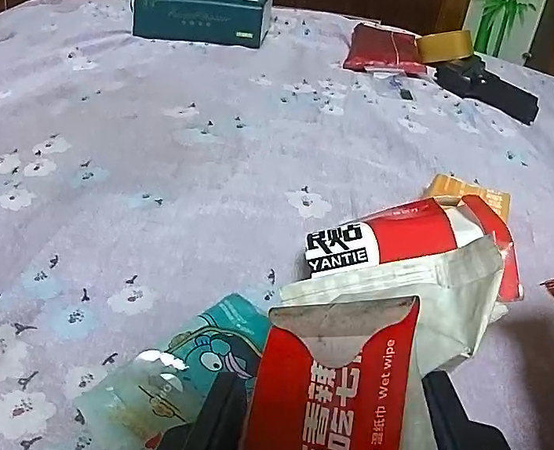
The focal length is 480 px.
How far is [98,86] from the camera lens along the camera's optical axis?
15.01 inches

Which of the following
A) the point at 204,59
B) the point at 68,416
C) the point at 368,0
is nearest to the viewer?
the point at 68,416

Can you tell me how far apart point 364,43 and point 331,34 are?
0.059 metres

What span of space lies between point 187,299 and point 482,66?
1.619 ft

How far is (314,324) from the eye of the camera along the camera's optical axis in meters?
0.112

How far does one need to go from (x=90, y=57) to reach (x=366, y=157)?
29.9cm

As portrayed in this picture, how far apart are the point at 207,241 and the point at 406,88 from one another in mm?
305

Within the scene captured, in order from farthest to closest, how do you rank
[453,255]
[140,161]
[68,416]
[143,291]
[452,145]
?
[452,145], [140,161], [143,291], [68,416], [453,255]

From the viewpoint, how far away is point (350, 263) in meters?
0.196

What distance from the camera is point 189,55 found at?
459 mm

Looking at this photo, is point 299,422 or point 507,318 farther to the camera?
point 507,318

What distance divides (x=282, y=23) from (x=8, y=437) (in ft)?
1.839

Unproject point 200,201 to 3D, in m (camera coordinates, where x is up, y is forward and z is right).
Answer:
(0.013, 0.264, -0.042)

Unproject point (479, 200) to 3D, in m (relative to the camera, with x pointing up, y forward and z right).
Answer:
(0.013, 0.215, 0.096)

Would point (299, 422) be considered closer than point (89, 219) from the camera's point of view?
Yes

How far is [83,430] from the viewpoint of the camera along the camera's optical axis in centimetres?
15.2

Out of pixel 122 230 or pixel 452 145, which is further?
pixel 452 145

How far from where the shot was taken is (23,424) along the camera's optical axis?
148 mm

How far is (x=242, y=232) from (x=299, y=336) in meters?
0.141

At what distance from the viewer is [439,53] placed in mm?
521

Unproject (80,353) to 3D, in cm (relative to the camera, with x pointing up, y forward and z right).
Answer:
(-5.0, 17.8, -8.0)

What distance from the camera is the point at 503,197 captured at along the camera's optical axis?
0.843 ft

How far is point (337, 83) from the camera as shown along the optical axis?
0.439 m
